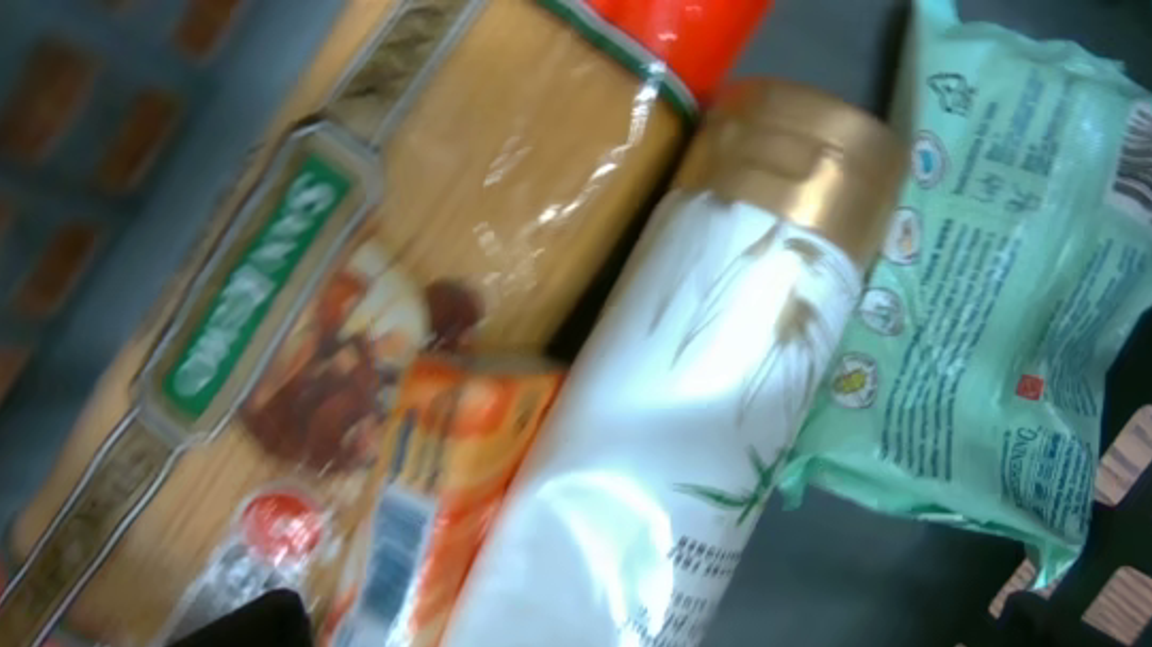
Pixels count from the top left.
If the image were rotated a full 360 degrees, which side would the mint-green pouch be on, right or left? right
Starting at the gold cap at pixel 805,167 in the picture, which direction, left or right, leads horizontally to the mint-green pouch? right
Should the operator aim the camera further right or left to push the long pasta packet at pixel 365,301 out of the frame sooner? right
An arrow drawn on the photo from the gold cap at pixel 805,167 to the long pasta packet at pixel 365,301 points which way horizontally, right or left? left
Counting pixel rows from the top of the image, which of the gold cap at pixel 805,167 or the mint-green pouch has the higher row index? the mint-green pouch
